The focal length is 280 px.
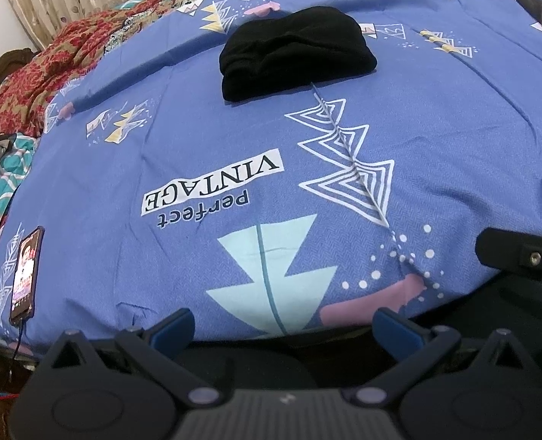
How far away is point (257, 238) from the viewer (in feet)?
0.749

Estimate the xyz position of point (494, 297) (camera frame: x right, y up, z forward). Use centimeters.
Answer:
(18.5, -6.1, 17.3)

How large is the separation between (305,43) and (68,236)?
40.1 cm

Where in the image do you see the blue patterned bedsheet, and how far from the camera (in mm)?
(204, 143), 335 mm

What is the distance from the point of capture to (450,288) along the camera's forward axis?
0.184 metres

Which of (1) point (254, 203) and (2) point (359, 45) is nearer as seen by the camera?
(1) point (254, 203)

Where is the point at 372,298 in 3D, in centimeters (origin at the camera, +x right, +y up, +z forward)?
(7.4, -5.7, 19.1)

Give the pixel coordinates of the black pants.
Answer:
(297, 54)

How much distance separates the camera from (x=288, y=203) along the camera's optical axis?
0.245 metres

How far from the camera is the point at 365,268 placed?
0.195 meters

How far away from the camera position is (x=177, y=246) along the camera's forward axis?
0.816ft

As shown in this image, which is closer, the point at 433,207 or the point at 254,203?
the point at 433,207

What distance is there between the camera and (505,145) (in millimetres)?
213

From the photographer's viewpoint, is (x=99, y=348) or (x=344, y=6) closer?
(x=99, y=348)

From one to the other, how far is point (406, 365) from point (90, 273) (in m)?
0.306

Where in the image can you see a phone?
[25, 274]

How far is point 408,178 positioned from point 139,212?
275 millimetres

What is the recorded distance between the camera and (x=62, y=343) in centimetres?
7.0

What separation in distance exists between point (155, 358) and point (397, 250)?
17.6 centimetres

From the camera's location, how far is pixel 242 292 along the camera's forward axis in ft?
0.674
